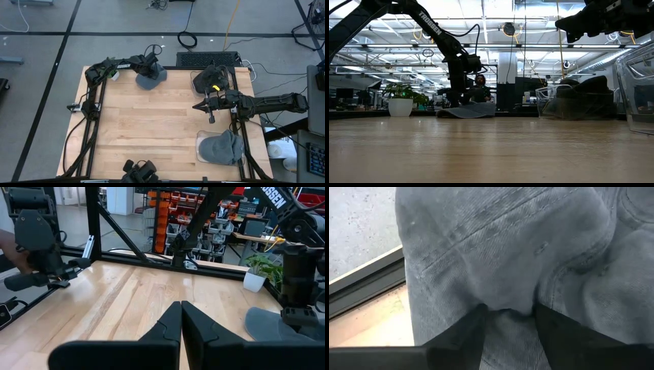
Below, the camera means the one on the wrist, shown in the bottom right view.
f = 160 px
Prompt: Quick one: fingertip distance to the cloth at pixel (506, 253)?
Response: 4cm

